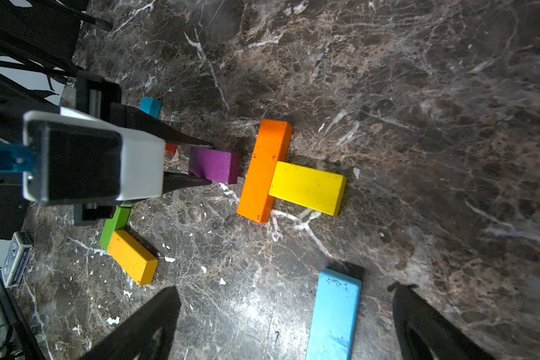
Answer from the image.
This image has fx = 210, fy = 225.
end effector centering move for the yellow block seen at [312, 188]: right 2.4 cm / up 0.4 cm
lateral correction for the light-blue block seen at [339, 288]: right
forward gripper travel left to the yellow block seen at [312, 188]: 8.6 cm
the light-blue block seen at [339, 288] range from camera: 14.9 cm
